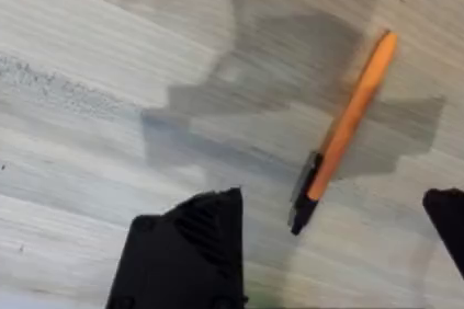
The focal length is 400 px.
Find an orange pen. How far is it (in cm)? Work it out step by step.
Location: (327, 160)
Endpoints: (291, 224), (395, 34)
Size in pixels = sqrt((395 - 291)^2 + (224 - 34)^2) = 217 px
Actual size ≈ 14.2 cm
Depth = focal length * actual size / size in pixels = 400 * 14.2 / 217 = 26.2 cm
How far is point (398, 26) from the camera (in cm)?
22.2
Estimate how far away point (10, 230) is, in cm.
26.7
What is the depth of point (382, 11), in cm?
21.7
